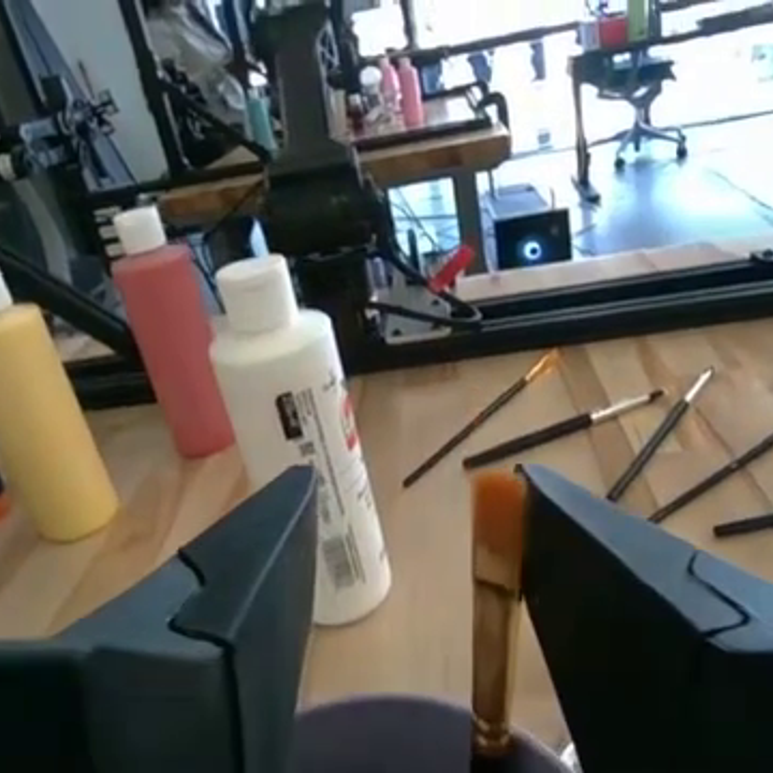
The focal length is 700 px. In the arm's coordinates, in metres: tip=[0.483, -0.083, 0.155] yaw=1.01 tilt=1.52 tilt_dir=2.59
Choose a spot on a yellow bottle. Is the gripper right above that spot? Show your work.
Yellow bottle: at (31, 419)
Where the gripper would land: below the picture
Gap right in the picture: about -0.210 m
Gap up in the picture: about 0.246 m
Picture right, in the arm's axes = (cos(yaw), sin(yaw)) = (cos(1.01), sin(1.01)) = (0.532, 0.847)
Picture up, in the arm's axes = (-sin(yaw), cos(yaw)) = (-0.847, 0.532)
Move = gap right * picture right + gap up * picture up = -0.210 * (0.532, 0.847) + 0.246 * (-0.847, 0.532) = (-0.320, -0.047) m
Target = tip + move = (0.483, -0.083) + (-0.320, -0.047) = (0.163, -0.130) m
Distance to move = sqrt((-0.320)^2 + (-0.047)^2) = 0.323 m
Lined up (within 0.02 m)? 0.323 >= 0.02, so no
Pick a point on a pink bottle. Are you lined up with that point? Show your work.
Pink bottle: at (166, 323)
Where the gripper would land: below the picture
Gap right in the picture: about -0.145 m
Gap up in the picture: about 0.320 m
Picture right, in the arm's axes = (cos(yaw), sin(yaw)) = (cos(1.01), sin(1.01)) = (0.532, 0.847)
Picture up, in the arm's axes = (-sin(yaw), cos(yaw)) = (-0.847, 0.532)
Move = gap right * picture right + gap up * picture up = -0.145 * (0.532, 0.847) + 0.320 * (-0.847, 0.532) = (-0.348, 0.047) m
Target = tip + move = (0.483, -0.083) + (-0.348, 0.047) = (0.135, -0.036) m
Distance to move = sqrt((-0.348)^2 + 0.047^2) = 0.351 m
Lined up (within 0.02 m)? 0.351 >= 0.02, so no
